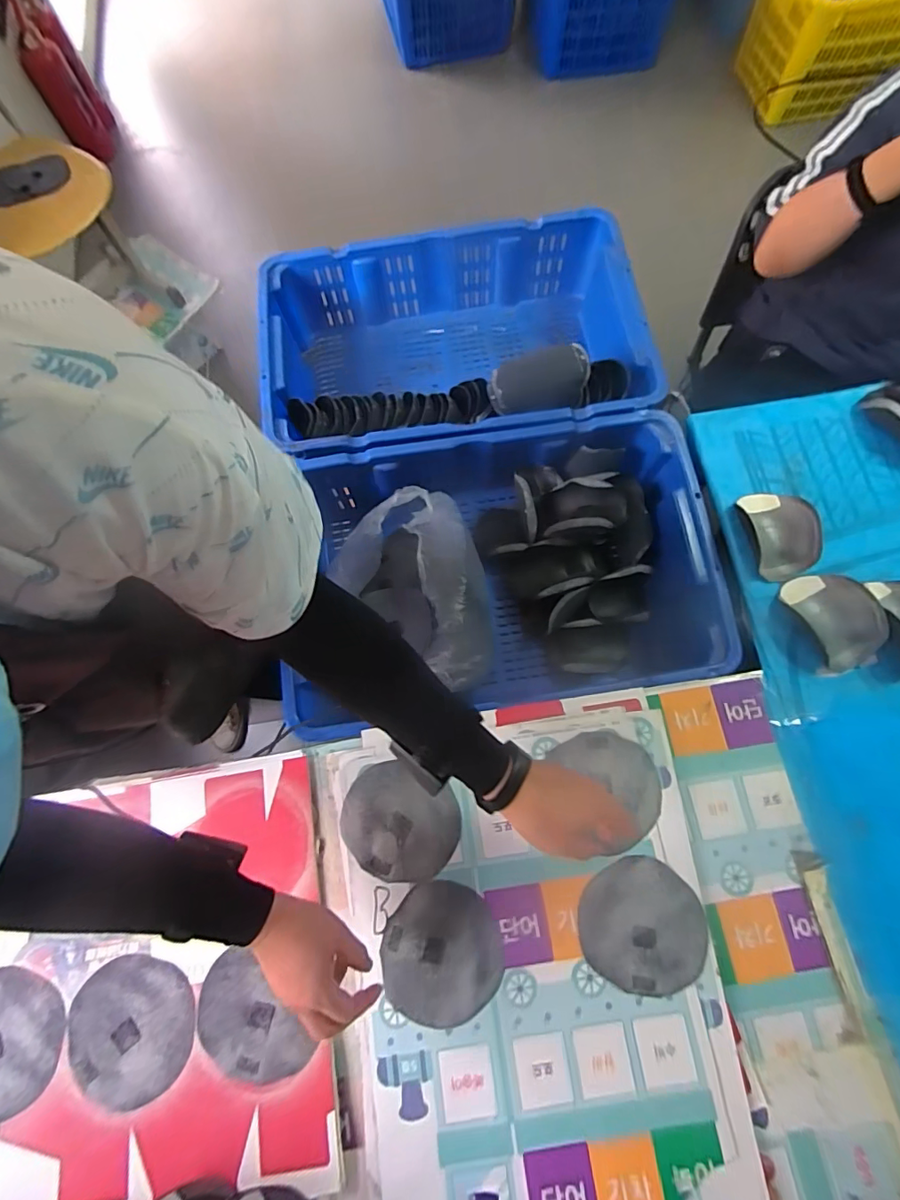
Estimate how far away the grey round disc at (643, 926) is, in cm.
60.1
